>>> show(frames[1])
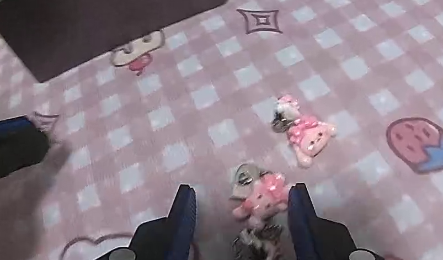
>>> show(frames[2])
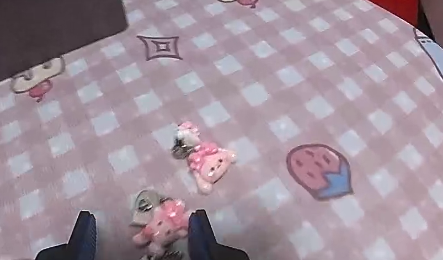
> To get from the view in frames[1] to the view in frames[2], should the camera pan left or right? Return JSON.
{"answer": "right"}
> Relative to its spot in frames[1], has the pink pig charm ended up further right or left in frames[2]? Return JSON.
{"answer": "left"}
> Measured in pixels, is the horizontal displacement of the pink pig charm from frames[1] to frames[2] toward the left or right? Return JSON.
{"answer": "left"}
